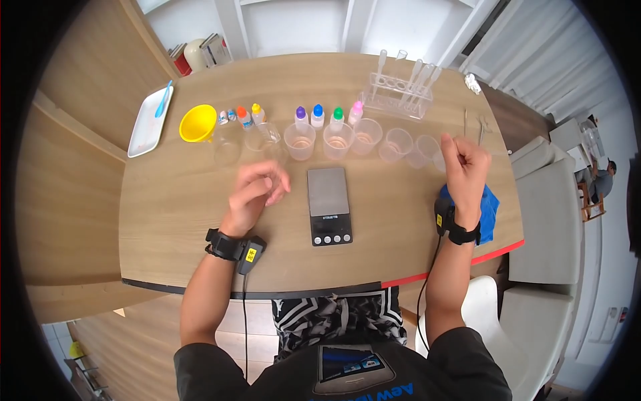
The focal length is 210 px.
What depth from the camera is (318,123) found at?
0.372m

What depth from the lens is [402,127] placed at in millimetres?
450

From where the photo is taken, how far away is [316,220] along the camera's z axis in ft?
1.162

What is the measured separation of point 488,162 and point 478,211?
0.264 feet

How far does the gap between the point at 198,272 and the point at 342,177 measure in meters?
0.302

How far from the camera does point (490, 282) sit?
2.134 ft

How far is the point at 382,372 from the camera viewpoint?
238 millimetres

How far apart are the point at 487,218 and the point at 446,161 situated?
0.251m

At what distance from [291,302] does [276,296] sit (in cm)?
13.9

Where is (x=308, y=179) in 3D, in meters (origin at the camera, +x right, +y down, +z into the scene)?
(-0.038, -0.044, 0.363)

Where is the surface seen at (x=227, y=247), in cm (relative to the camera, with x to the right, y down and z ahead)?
(-16.3, 6.9, 29.3)

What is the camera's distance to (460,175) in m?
0.237

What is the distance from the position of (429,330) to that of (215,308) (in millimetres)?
403

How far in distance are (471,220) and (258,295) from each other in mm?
386

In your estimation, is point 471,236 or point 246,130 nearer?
point 471,236

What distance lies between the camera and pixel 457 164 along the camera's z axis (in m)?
0.238

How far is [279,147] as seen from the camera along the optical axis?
38.9cm

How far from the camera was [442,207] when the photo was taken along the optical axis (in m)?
0.317

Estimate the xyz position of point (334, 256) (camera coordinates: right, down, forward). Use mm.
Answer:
(9, 92, 358)
